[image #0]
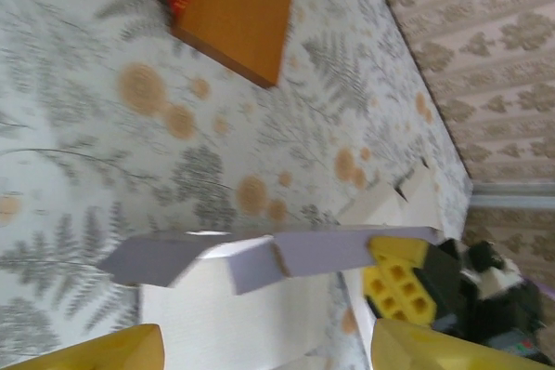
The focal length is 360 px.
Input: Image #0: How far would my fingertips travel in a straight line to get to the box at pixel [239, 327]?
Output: 0.296 meters.
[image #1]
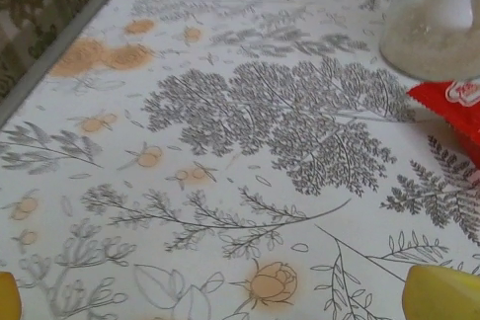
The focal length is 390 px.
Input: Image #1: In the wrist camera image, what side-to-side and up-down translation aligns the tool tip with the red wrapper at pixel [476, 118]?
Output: Right: 0.122 meters, up: 0.008 meters.
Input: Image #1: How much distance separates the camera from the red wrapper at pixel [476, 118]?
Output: 0.173 meters.
